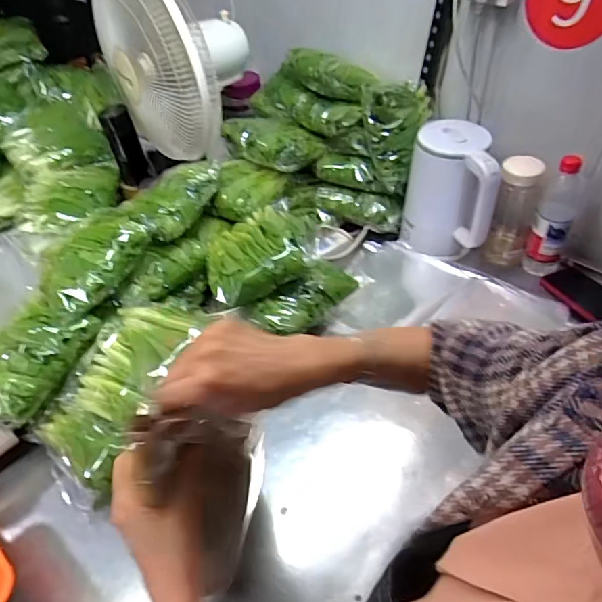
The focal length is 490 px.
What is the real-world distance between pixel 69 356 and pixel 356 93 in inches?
27.24

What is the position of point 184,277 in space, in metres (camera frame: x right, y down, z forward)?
(-0.202, -0.041, 0.851)

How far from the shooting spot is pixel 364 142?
0.94 m

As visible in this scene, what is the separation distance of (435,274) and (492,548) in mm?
730

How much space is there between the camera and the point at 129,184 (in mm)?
1150

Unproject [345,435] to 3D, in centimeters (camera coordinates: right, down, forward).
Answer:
(6.4, 19.5, 70.6)

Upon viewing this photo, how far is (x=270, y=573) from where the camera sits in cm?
59.2

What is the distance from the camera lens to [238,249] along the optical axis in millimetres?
822

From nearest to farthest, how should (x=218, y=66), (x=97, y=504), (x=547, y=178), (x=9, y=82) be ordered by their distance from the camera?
(x=97, y=504), (x=547, y=178), (x=218, y=66), (x=9, y=82)

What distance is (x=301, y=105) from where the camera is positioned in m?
0.99

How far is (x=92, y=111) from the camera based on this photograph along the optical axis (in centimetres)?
122.0

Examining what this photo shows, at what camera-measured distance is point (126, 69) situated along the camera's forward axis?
90.8 centimetres

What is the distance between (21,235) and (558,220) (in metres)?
1.08

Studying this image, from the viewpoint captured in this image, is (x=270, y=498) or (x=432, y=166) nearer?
(x=270, y=498)

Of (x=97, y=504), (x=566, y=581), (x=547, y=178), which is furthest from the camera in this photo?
(x=547, y=178)

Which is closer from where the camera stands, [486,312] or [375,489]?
[375,489]

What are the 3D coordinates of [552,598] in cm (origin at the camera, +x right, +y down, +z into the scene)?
(10.2, 12.1, 19.9)

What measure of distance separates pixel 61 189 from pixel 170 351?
23.69 inches

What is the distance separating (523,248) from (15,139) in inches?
44.62

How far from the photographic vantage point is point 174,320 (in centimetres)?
71.5

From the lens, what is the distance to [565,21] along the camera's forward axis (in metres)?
0.76

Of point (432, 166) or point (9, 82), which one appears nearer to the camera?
point (432, 166)

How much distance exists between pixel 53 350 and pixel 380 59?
1.19 m
